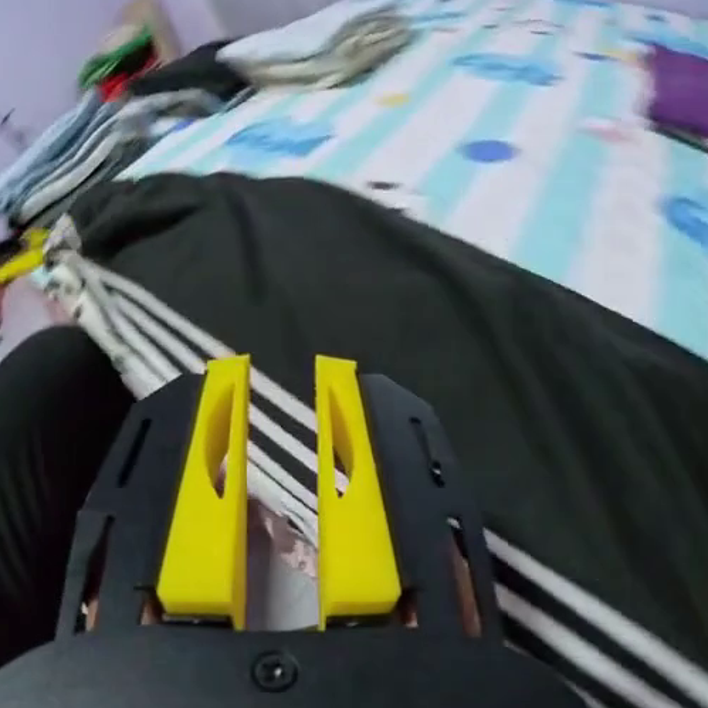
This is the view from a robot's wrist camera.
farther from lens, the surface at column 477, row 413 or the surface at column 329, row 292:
the surface at column 329, row 292
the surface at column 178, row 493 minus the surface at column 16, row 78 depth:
-139.0 centimeters
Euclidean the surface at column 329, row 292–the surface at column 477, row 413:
13.7 centimeters
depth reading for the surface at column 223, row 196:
44.6 centimeters
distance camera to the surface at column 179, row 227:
44.1 centimeters
